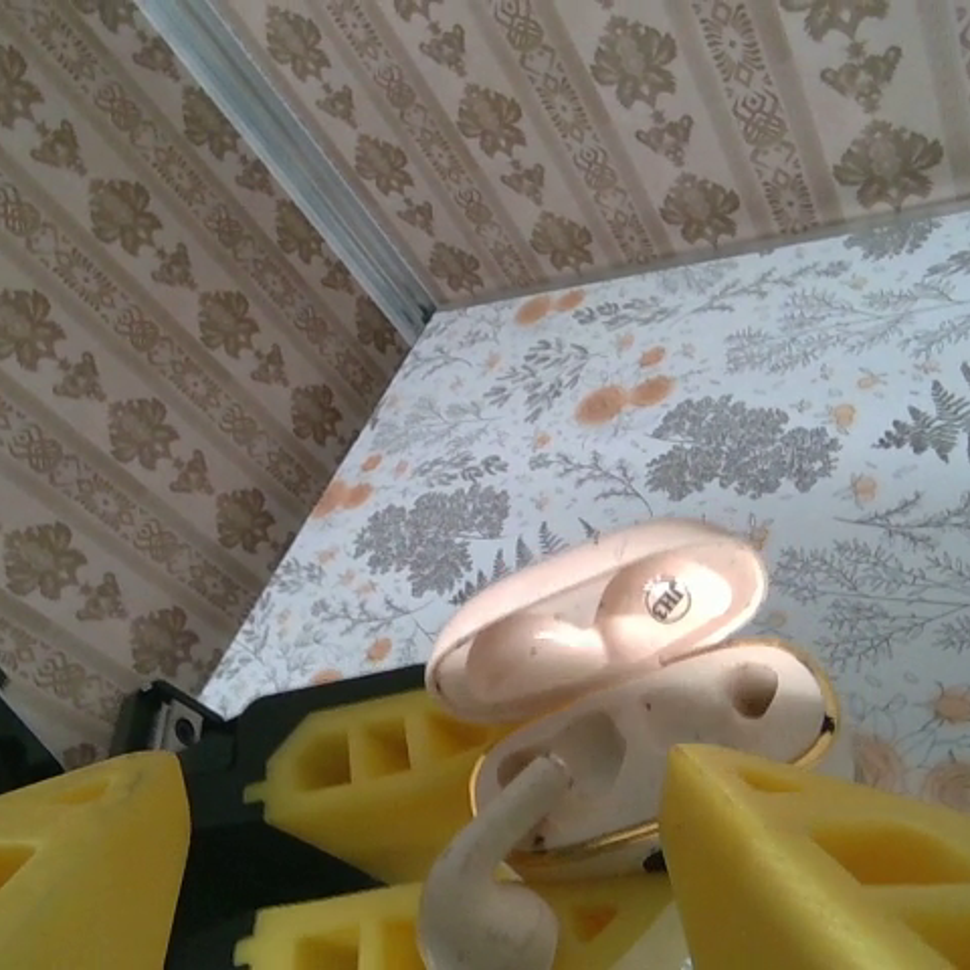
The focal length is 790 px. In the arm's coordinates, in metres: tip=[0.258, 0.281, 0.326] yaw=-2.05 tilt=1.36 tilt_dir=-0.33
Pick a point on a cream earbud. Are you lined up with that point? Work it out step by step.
Cream earbud: pixel (477, 924)
Where the gripper would land, going straight down: (511, 848)
Offset right in the picture ≈ -0.005 m
Offset up in the picture ≈ -0.009 m
Picture right, in the arm's axes = (cos(yaw), sin(yaw)) = (cos(-2.05), sin(-2.05)) = (-0.461, -0.887)
Picture up, in the arm's axes = (-sin(yaw), cos(yaw)) = (0.887, -0.461)
Move = offset right × picture right + offset up × picture up = -0.005 × (-0.461, -0.887) + (-0.009) × (0.887, -0.461) = (-0.006, 0.009) m
Goal = tip + move = (0.258, 0.281) + (-0.006, 0.009) = (0.252, 0.290) m
Distance to move = √((-0.006)² + 0.009²) = 0.011 m
Lined up (within 0.02 m)? 0.011 < 0.02, so yes
